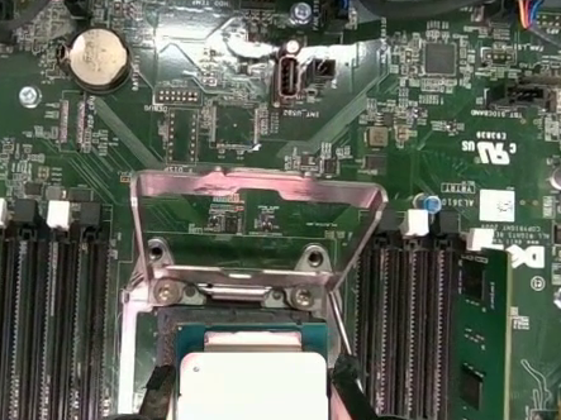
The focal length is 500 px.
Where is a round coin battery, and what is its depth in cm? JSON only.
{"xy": [95, 58], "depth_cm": 17.2}
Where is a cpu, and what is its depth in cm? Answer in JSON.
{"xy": [253, 406], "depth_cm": 14.4}
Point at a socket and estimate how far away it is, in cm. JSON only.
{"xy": [214, 315], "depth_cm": 16.3}
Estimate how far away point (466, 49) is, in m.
0.185
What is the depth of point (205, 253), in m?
0.177
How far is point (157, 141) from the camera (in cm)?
17.8
